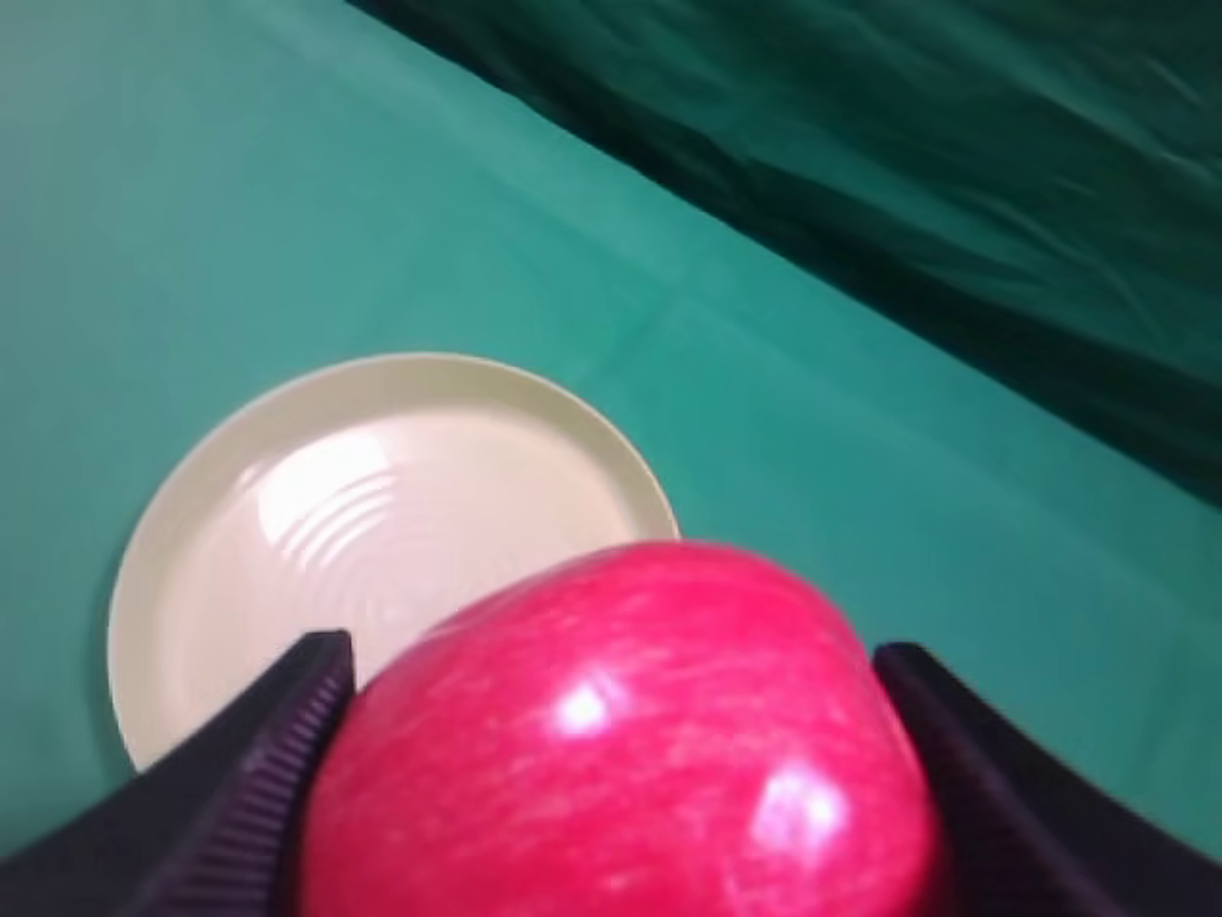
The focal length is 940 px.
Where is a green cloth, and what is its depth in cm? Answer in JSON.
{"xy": [256, 191], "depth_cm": 42.5}
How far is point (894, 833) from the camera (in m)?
0.08
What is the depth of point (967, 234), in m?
0.39
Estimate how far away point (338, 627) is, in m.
0.32
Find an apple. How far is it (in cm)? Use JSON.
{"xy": [655, 730], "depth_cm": 8.3}
